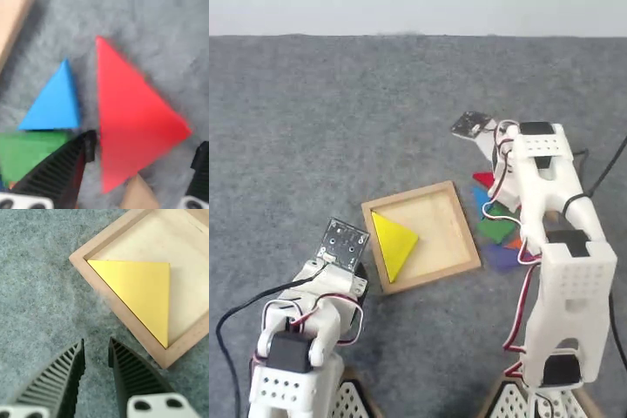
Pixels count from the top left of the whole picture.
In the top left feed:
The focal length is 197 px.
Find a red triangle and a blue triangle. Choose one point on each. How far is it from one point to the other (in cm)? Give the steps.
Red triangle: at (133, 118), depth ~ 10.1 cm
Blue triangle: at (52, 111), depth ~ 9.8 cm
Gap across the image ~ 4.0 cm
Depth gap = 10.1 - 9.8 = 0.3 cm
Total distance = sqrt(gap across the image**2 + depth gap**2) = sqrt(4.0**2 + 0.3**2) = 4.0 cm
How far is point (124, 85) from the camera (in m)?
0.094
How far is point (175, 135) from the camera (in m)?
0.104
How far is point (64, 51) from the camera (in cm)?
9.5
